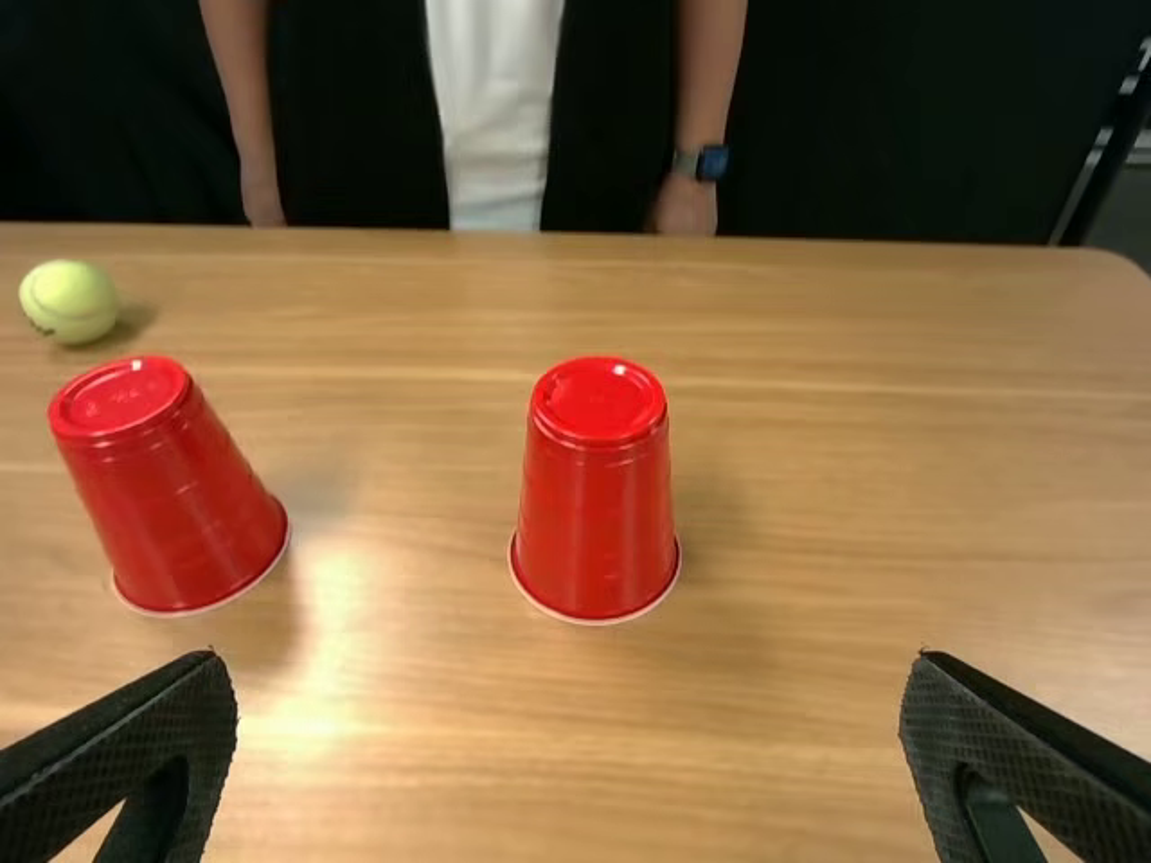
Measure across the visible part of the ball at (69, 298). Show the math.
Real span ≈ 6.4 cm
Endpoints: (69, 261), (69, 344)
Apparent span = 344 - 261 = 83 px
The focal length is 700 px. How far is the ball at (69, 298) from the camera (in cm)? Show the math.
Distance from the camera = focal length × real span / apparent span = 700 × 6.4 / 83 = 54.0 cm
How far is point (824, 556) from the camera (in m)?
0.390
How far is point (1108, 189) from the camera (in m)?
1.019
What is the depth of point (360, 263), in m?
0.649
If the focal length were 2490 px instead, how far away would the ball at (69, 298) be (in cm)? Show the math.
Distance from the camera = focal length × real span / apparent span = 2490 × 6.4 / 83 = 192.0 cm
